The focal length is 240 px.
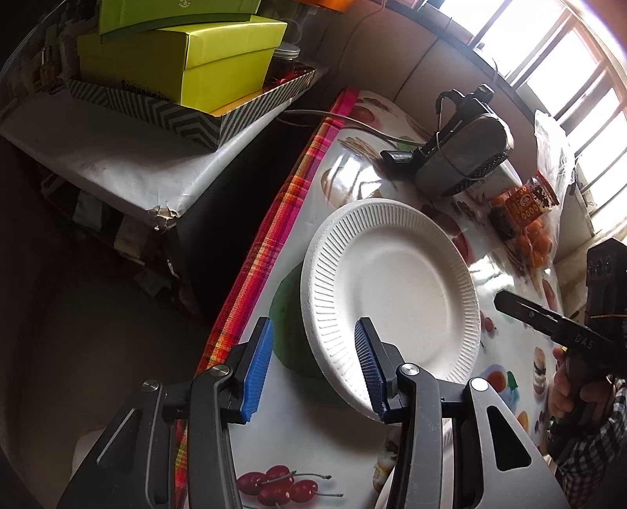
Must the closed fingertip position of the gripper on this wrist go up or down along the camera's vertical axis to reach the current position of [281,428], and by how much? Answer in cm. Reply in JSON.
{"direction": "down", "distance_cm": 5.9}

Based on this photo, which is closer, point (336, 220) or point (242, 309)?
point (242, 309)

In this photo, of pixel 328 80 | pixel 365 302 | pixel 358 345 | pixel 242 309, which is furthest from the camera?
pixel 328 80

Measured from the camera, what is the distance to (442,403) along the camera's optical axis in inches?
2.46

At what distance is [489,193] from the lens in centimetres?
30.7

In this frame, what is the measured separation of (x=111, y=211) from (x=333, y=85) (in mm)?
532

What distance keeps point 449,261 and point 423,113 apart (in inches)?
16.60

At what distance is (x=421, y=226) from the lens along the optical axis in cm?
20.0

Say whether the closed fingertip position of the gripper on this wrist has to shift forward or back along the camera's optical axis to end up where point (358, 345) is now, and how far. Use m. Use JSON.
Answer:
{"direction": "back", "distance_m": 0.022}

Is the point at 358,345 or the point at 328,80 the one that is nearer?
the point at 358,345

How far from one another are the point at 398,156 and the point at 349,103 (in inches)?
5.83

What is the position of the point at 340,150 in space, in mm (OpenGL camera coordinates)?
(30, 118, -233)

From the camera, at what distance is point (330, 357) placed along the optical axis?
0.124 metres

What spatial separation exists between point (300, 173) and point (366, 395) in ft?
0.582

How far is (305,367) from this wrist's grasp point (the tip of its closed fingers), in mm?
27

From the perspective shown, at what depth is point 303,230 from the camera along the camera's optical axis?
0.174 m

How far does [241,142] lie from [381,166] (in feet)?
0.500

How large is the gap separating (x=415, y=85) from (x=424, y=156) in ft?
1.024

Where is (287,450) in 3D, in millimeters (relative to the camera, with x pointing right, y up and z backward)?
(-14, -107, -107)

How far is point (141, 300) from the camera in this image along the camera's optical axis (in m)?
0.610

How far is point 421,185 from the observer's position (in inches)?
9.56

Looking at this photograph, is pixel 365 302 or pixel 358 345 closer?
pixel 358 345

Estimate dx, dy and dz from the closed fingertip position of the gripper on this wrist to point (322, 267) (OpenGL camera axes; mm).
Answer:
(7, 32, -16)

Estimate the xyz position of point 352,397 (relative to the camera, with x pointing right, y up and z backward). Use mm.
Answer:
(23, -74, -118)

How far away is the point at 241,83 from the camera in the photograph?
0.663 ft

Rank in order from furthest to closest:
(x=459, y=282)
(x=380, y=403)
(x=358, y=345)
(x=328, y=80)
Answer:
(x=328, y=80) → (x=459, y=282) → (x=358, y=345) → (x=380, y=403)

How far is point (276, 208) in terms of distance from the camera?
0.177 metres
